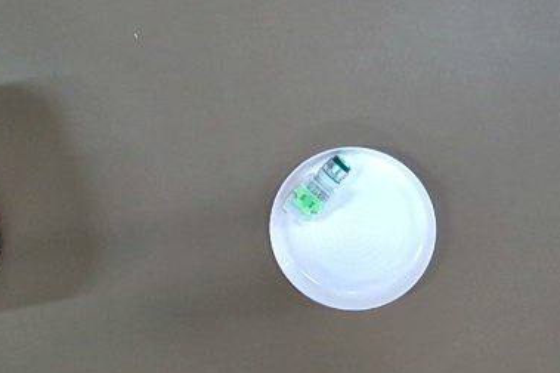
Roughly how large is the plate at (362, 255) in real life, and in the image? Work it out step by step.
Physical size ~ 18.4 cm
Edges: (294, 170), (411, 288)
Apparent size = sqrt((411 - 294)**2 + (288 - 170)**2) = 166 px
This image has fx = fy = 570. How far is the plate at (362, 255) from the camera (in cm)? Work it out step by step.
Distance from the camera = focal length * physical size / apparent size = 570 * 18.4 / 166 = 63.2 cm
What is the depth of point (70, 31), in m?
0.633
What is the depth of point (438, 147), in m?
0.632
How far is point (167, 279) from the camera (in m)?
0.673
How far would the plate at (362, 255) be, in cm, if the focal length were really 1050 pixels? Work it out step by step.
Distance from the camera = focal length * physical size / apparent size = 1050 * 18.4 / 166 = 116.4 cm
